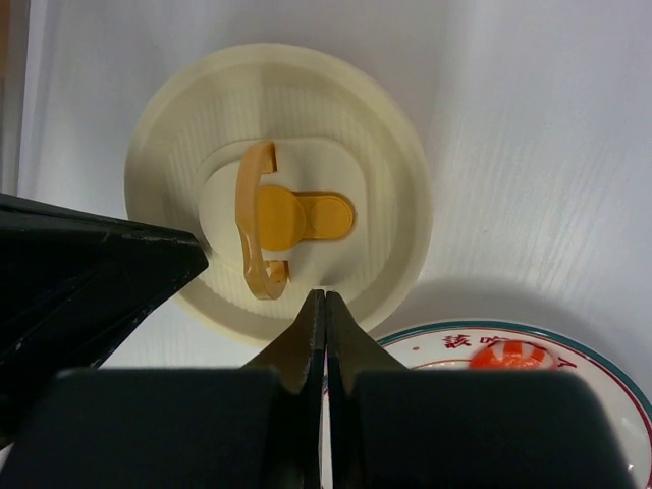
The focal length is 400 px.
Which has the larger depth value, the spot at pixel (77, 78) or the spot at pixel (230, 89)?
The spot at pixel (77, 78)

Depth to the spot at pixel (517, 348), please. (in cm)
~19.8 cm

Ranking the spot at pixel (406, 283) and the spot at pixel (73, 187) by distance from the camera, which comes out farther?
The spot at pixel (73, 187)

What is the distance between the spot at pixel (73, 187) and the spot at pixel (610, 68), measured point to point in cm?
~27.1 cm

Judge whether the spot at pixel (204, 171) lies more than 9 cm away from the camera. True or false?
True

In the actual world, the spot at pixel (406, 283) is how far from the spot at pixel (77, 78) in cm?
~19.2 cm

